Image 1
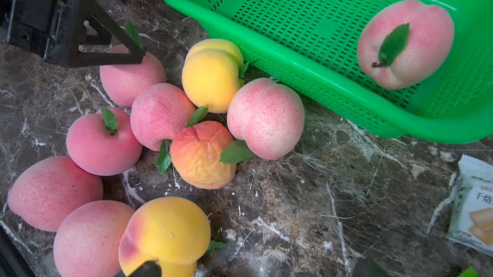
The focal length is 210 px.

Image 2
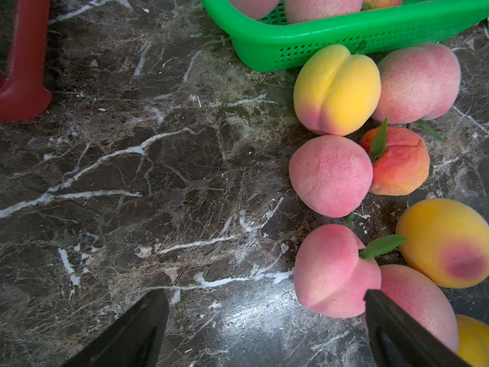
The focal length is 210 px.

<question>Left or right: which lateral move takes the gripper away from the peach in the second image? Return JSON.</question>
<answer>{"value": "left"}</answer>
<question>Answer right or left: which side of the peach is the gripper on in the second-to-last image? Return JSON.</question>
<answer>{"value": "right"}</answer>
